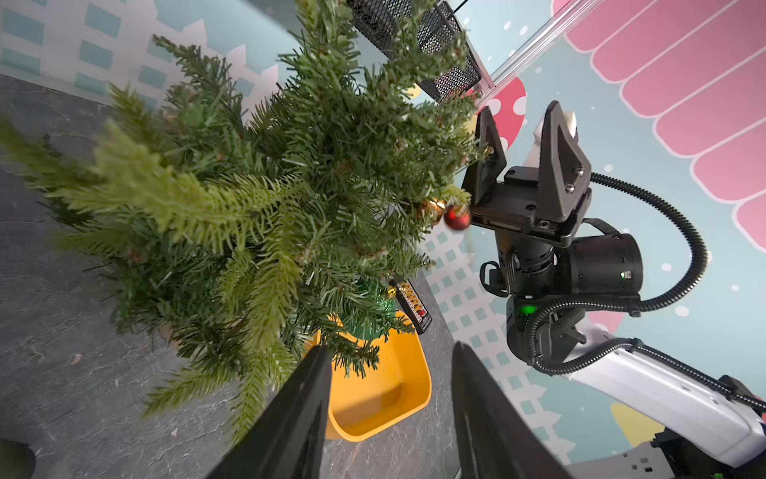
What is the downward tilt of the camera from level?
roughly 30°
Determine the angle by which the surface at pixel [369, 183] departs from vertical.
roughly 3°
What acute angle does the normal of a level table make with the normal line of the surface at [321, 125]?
roughly 83°
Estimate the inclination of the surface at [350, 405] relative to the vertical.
roughly 87°
